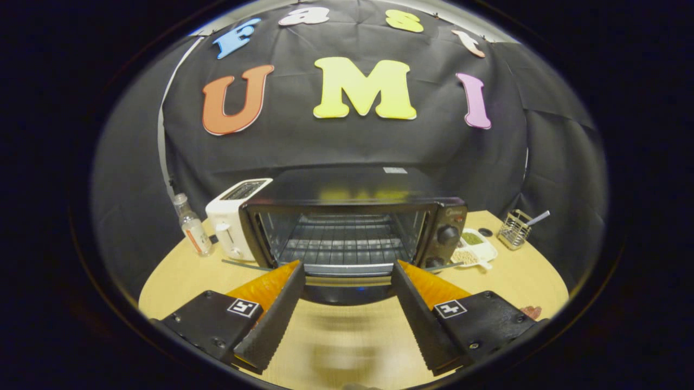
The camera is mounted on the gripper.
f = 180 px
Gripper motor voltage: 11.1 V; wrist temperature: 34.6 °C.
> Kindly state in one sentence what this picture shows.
The picture shows a wide-angle view from a gripper of kitchen appliances and small items on a wooden table in front of a dark, letter-covered backdrop.
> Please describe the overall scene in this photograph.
A two-jawed gripper with orange and black fingers faces a black toaster oven on a light wooden table. A white toaster and a clear bottle stand to the left of the oven, while a pale dish and a metal wire holder are to its right. Behind the table hangs a black cloth decorated with colourful letters.
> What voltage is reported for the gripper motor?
The gripper motor voltage is reported as 11.1 V.
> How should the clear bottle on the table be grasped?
Gently around its body, kept upright.
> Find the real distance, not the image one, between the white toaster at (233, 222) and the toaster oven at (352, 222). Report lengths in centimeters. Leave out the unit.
28.4
